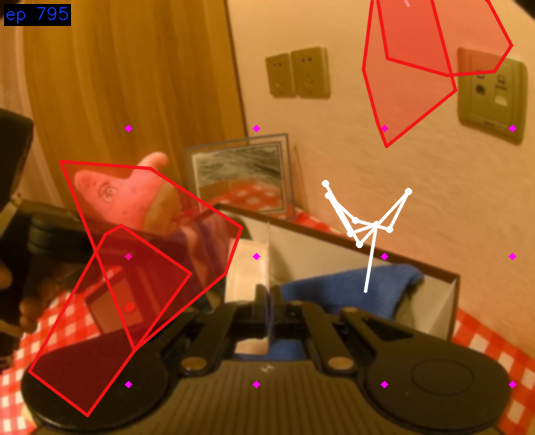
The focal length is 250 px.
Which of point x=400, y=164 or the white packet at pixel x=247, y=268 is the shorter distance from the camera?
white packet at pixel x=247, y=268
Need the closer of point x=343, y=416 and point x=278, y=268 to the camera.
point x=343, y=416
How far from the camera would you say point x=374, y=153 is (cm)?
33.1
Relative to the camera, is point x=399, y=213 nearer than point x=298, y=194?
Yep.
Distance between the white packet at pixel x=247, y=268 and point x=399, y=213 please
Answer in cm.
27.8
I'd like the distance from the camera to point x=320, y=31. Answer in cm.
29.2
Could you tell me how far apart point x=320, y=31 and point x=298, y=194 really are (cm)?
34.5
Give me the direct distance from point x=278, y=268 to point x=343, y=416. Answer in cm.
32.1
